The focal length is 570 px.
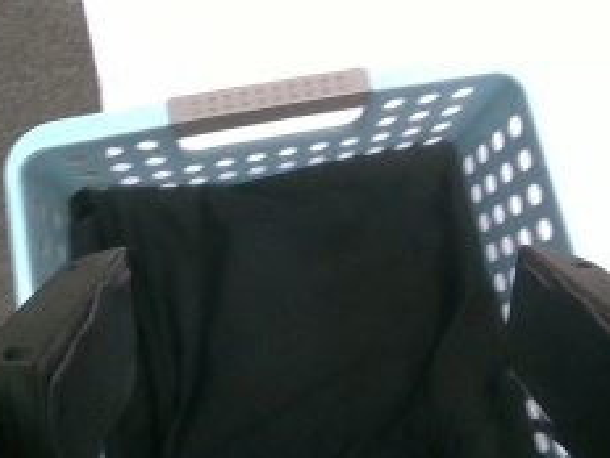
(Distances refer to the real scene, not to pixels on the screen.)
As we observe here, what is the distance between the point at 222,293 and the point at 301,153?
0.075 meters

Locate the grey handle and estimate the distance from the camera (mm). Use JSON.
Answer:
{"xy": [274, 98], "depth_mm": 222}

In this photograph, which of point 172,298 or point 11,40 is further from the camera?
point 11,40

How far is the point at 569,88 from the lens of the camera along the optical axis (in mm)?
330

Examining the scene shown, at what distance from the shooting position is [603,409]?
78 millimetres

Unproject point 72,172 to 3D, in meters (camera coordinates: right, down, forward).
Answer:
(-0.097, -0.024, 0.233)

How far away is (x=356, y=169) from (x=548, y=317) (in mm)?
200

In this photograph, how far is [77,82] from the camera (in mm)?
998

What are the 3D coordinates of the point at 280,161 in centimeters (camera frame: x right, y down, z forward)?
(-1.2, -3.2, 27.3)

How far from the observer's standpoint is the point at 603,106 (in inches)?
12.99

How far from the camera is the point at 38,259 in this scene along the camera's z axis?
0.208 m

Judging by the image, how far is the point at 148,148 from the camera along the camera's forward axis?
9.14 inches

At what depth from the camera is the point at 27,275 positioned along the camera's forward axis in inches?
7.85

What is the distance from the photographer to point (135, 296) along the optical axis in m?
0.249

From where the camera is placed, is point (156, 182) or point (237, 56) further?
point (237, 56)

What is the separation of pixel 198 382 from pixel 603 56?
0.285 m

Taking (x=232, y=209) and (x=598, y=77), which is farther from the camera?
(x=598, y=77)

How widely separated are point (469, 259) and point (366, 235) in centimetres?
4.8
